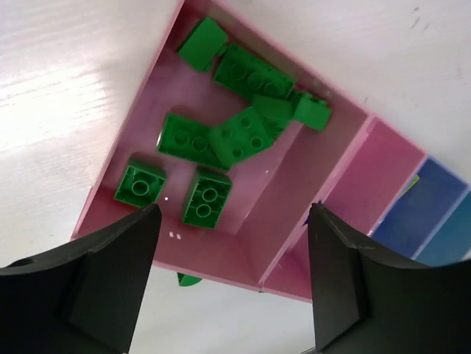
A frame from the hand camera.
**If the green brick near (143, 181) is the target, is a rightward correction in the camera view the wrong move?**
yes

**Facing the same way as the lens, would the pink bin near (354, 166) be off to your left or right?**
right

